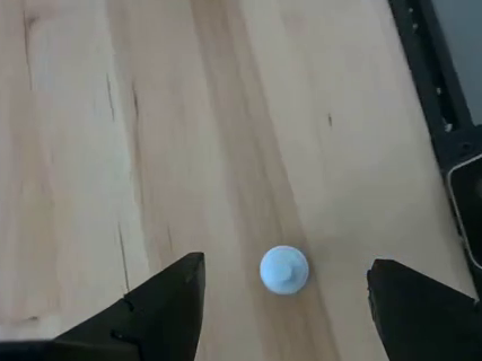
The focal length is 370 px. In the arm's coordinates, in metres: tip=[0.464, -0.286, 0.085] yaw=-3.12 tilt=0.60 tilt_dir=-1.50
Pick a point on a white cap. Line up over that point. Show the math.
White cap: pixel (286, 271)
Where the gripper would land: (287, 275)
Offset right in the image ≈ -0.001 m
Offset up in the image ≈ 0.002 m
Image right, in the arm's axes = (cos(yaw), sin(yaw)) = (cos(-3.12), sin(-3.12)) = (-1.000, -0.022)
Image up, in the arm's axes = (-sin(yaw), cos(yaw)) = (0.022, -1.000)
Move = offset right × image right + offset up × image up = -0.001 × (-1.000, -0.022) + 0.002 × (0.022, -1.000) = (0.001, -0.002) m
New position = tip + move = (0.464, -0.286) + (0.001, -0.002) = (0.465, -0.288) m
Length of the move = √(0.001² + (-0.002)²) = 0.002 m
Already lined up (within 0.02 m)? 0.002 < 0.02, so yes
